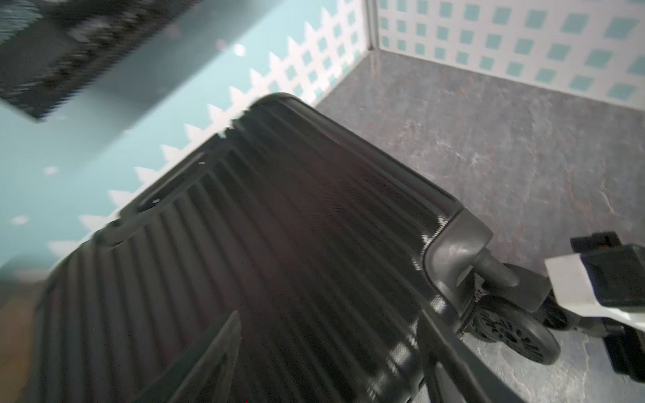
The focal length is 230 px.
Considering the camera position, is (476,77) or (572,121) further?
(476,77)

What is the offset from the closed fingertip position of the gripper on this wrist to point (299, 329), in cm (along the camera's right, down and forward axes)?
(-1.9, 4.2, 7.3)

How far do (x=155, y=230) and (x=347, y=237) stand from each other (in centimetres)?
22.1

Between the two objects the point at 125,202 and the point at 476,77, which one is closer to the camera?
the point at 125,202

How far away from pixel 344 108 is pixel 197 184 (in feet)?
1.38

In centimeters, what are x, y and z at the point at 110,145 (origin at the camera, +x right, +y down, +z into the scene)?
(-38.7, -8.7, 40.7)

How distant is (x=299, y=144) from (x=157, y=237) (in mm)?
183

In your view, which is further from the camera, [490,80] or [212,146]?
[490,80]

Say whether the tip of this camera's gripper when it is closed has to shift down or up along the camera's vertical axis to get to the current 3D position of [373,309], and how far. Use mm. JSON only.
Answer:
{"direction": "down", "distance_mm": 24}

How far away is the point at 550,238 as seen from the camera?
0.34 m

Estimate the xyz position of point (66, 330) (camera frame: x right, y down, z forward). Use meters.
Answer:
(-0.251, 0.122, 0.219)

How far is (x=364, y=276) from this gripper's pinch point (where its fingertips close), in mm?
82

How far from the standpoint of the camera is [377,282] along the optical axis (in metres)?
0.17

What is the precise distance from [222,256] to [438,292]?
0.602 feet

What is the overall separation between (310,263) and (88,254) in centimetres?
28.0

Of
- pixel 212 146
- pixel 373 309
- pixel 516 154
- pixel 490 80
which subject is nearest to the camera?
pixel 373 309

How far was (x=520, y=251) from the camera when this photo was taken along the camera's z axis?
13.35 inches

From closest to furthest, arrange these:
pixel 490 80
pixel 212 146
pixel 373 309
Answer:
1. pixel 373 309
2. pixel 212 146
3. pixel 490 80

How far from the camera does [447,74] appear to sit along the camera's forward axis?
1.796 feet

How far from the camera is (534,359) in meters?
0.17

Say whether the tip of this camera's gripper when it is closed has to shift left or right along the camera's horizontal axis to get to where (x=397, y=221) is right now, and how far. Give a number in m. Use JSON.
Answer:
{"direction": "right", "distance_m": 0.059}

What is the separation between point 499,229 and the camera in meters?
0.36

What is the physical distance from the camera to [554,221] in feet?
1.14

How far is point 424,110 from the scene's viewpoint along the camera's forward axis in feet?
1.68

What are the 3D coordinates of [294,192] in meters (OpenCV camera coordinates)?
(-0.029, -0.004, 0.222)

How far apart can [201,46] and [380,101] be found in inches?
15.77

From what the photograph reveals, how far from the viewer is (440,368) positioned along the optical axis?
0.08m
